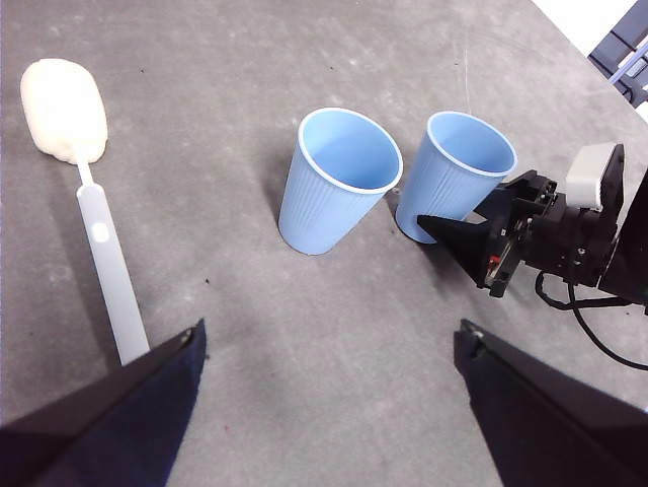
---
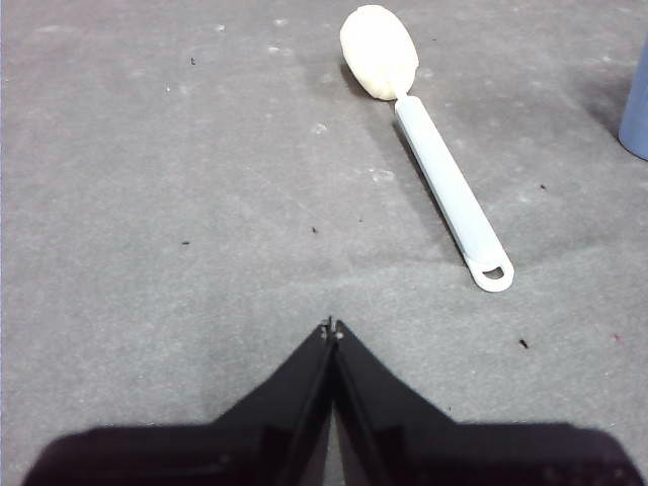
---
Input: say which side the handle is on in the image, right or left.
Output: Right.
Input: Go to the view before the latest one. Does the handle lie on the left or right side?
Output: Left.
